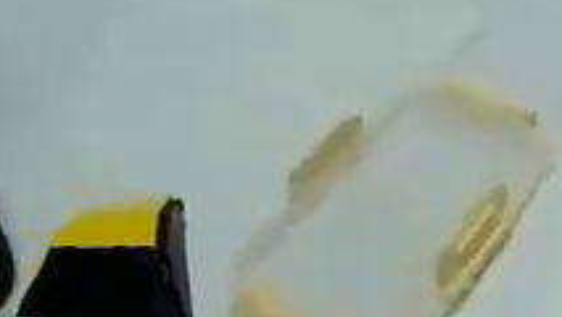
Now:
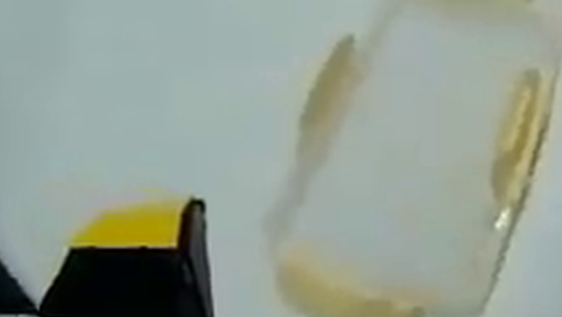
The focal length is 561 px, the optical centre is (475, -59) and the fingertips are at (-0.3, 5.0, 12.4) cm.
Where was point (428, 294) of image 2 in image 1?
out of view
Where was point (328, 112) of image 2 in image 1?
[319, 178]
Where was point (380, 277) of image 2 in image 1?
out of view
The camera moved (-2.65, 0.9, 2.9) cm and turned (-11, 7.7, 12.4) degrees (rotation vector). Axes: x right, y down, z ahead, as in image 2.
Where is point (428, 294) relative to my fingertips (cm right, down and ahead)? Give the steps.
In image 1: out of view, so can't triangulate
Depth ≈ 20.3 cm
Right of the camera ≈ -2.0 cm
Down from the camera ≈ 14.9 cm
From the fingertips = (right, down, depth) - fingertips = (-2.0, 14.9, 20.3) - (-0.3, 5.0, 12.4) = (-1.7, 9.9, 7.9) cm
Is that point where the fingertips would close? no
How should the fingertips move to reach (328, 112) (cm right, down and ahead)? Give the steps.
In image 1: (319, 178)
Lens distortion: significant, but it mostly cancels in the depth
With the camera's turn undone = (319, 178) rotated by (11, -7.7, -12.4) degrees = (291, 101)
Disparity in x = 291 - 328 = -37 px
Pixels from centre = 291 - 475 = -184 px
Depth = (focal length * move right - pixels from centre * move ahead) / disparity = (561 * (-2.65) - (-184) * 2.9) / (-37) = (-1486.65 - (-533.6)) / (-37) = -953.05 / (-37) = 25.8 cm
Right of the camera ≈ -7.2 cm
Down from the camera ≈ 8.3 cm
From the fingertips = (right, down, depth) - fingertips = (-7.2, 8.3, 25.8) - (-0.3, 5.0, 12.4) = (-6.9, 3.3, 13.4) cm
Is that point where the fingertips would close? no
